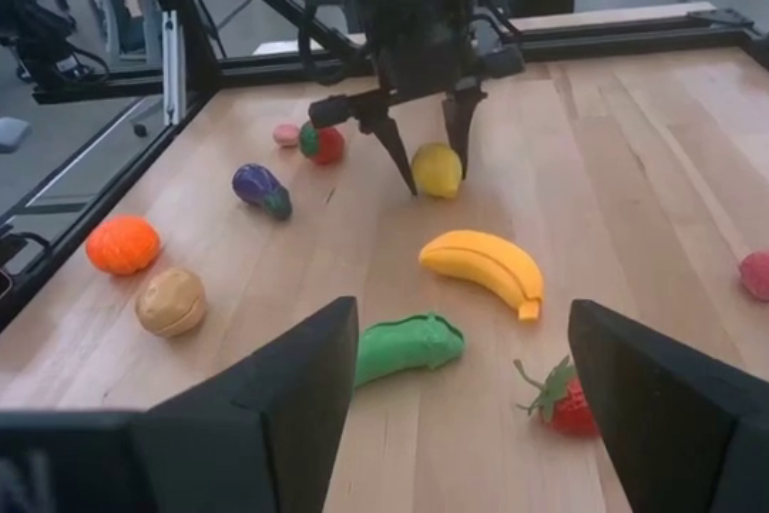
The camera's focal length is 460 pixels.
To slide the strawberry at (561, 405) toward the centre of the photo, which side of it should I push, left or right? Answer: Right.
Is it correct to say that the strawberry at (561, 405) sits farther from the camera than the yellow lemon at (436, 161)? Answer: No.
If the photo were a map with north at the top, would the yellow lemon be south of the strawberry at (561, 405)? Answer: No.
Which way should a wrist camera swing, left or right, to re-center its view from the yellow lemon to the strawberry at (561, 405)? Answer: Right.
